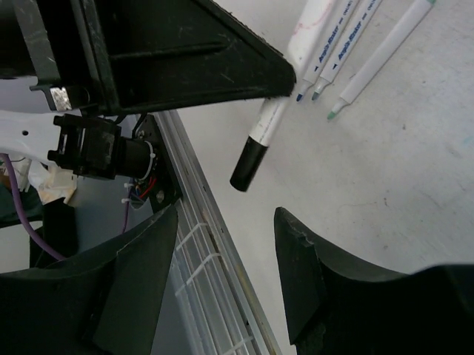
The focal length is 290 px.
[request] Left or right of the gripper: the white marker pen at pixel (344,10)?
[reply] Easy: right.
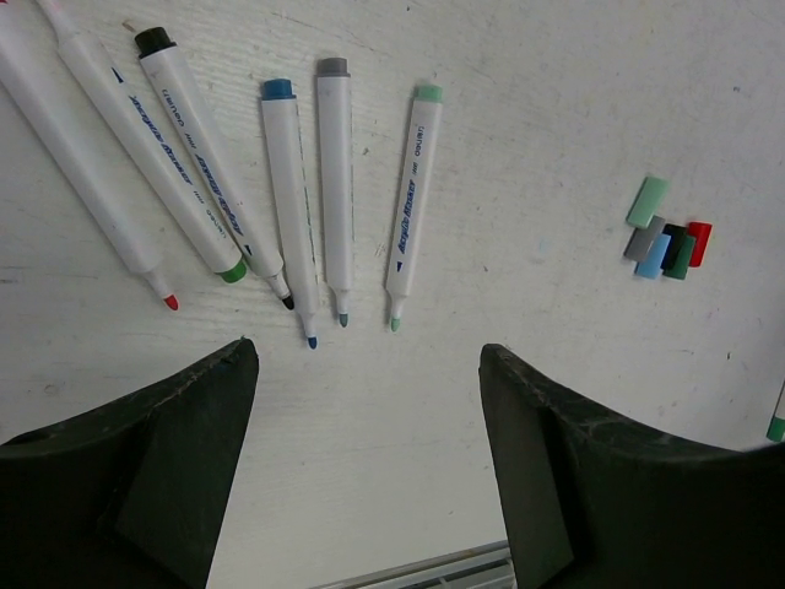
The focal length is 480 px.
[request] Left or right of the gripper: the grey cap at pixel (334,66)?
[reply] Easy: left.
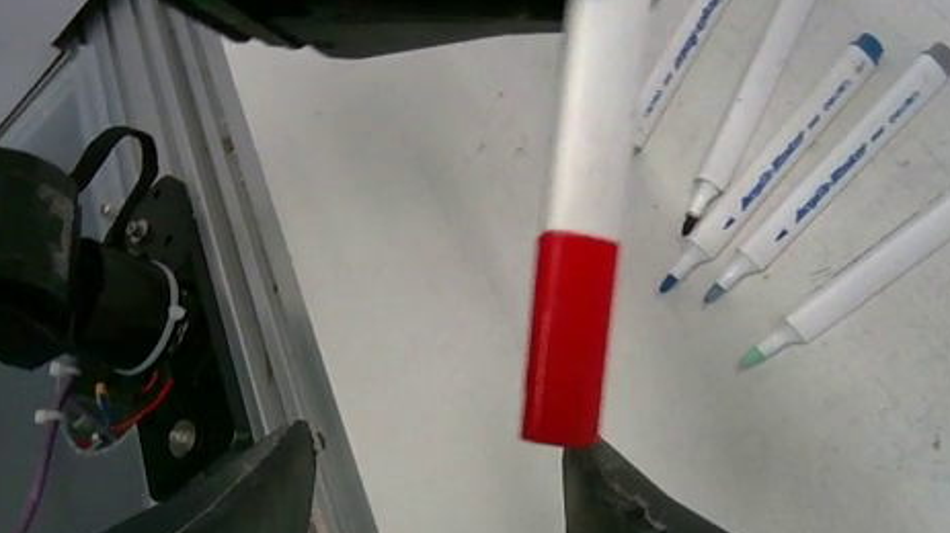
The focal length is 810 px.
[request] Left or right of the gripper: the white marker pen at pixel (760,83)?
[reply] Easy: right.
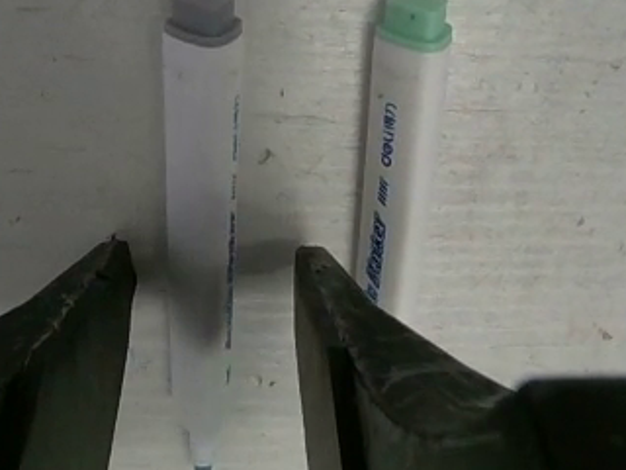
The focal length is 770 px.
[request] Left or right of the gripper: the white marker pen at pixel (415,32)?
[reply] Easy: right.
